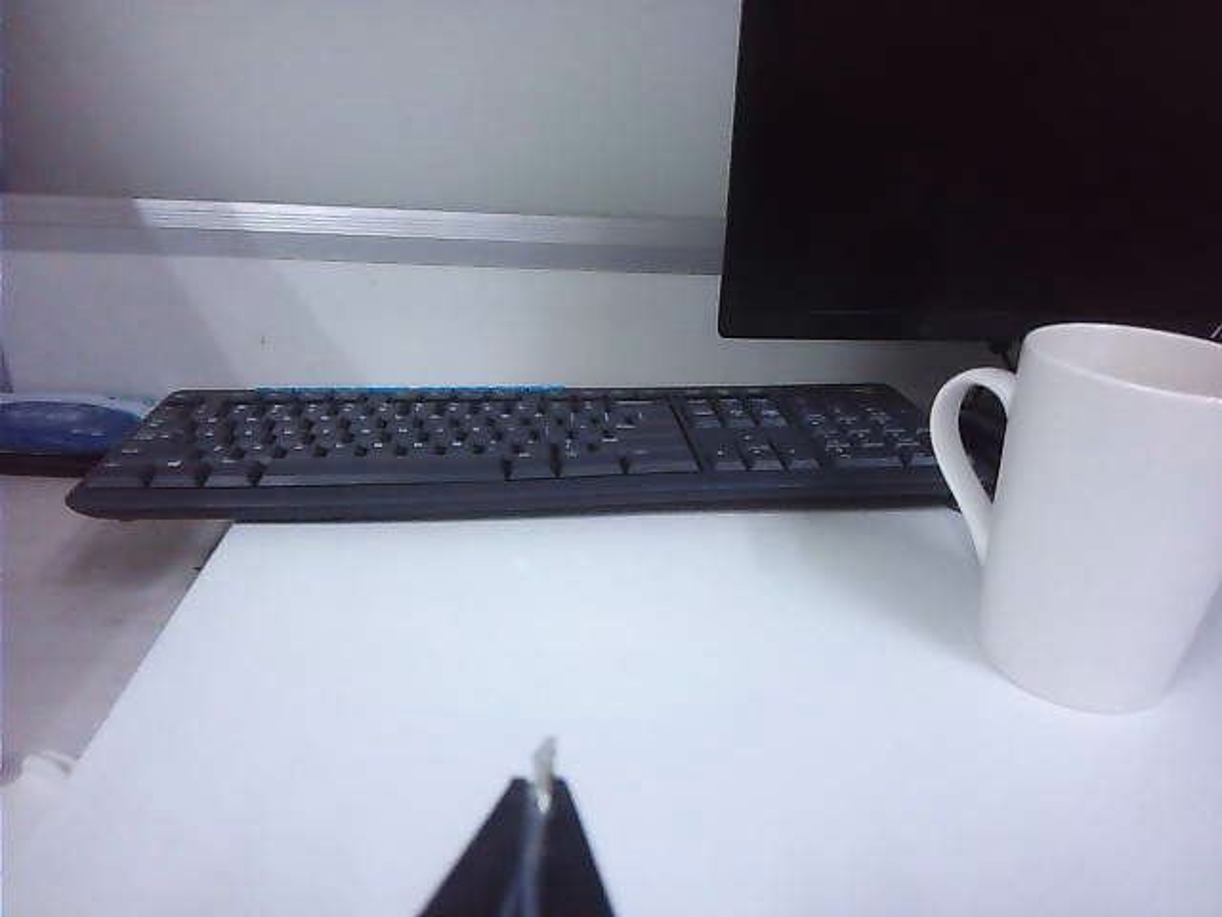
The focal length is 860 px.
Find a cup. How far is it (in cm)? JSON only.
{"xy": [1096, 535], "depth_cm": 28.5}
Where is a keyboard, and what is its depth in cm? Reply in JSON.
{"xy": [298, 453], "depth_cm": 41.6}
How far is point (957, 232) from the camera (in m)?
0.42
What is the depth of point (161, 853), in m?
0.24
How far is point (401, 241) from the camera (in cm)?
58.1
